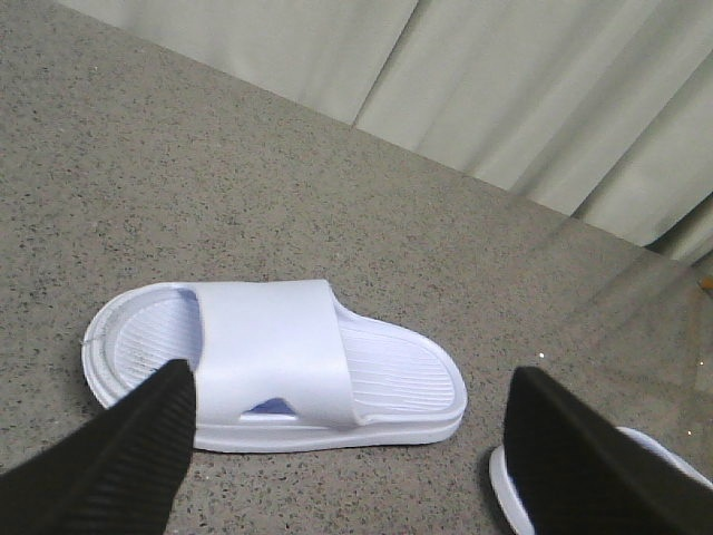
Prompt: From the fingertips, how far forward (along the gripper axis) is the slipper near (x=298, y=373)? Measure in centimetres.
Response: 14.2 centimetres.

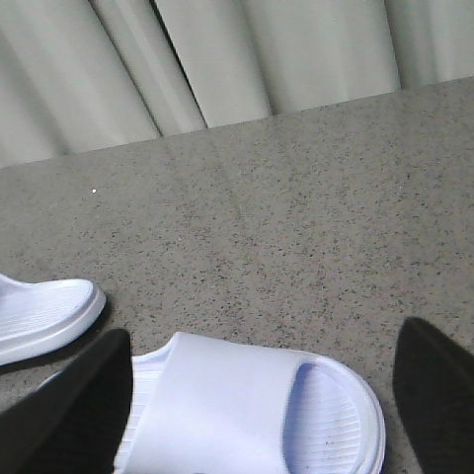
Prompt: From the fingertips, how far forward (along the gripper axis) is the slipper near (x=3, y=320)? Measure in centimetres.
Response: 26.7 centimetres.

